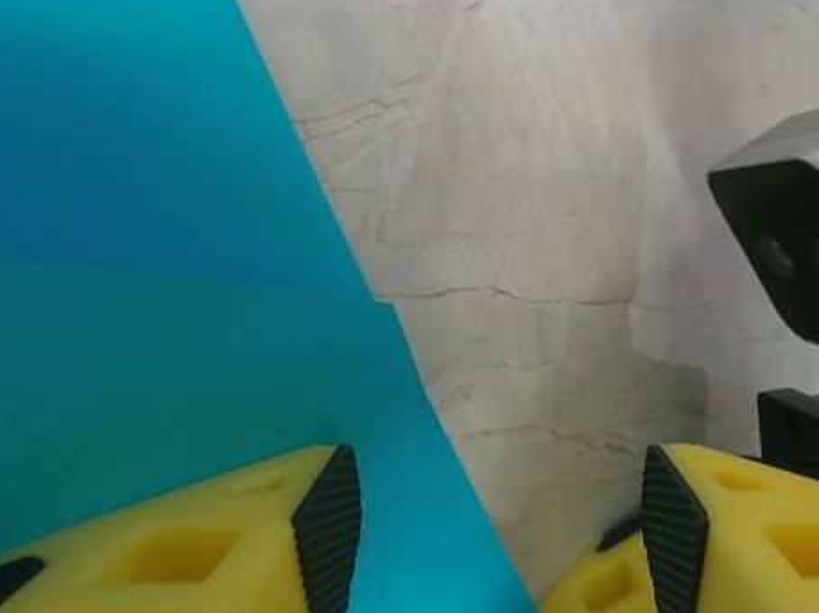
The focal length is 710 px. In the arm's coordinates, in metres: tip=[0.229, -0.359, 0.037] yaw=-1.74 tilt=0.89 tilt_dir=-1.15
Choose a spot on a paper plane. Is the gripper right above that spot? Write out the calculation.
Paper plane: pixel (110, 250)
Spot straight below the gripper: (412, 449)
Offset right in the image ~ -0.041 m
Offset up in the image ~ 0.032 m
Image right, in the arm's axes = (cos(yaw), sin(yaw)) = (cos(-1.74), sin(-1.74)) = (-0.168, -0.986)
Image up, in the arm's axes = (-sin(yaw), cos(yaw)) = (0.986, -0.168)
Move = offset right * image right + offset up * image up = -0.041 * (-0.168, -0.986) + 0.032 * (0.986, -0.168) = (0.038, 0.035) m
New position = tip + move = (0.229, -0.359) + (0.038, 0.035) = (0.267, -0.324) m
Length of the move = sqrt(0.038**2 + 0.035**2) = 0.052 m
Lined up (within 0.02 m)? 0.052 >= 0.02, so no
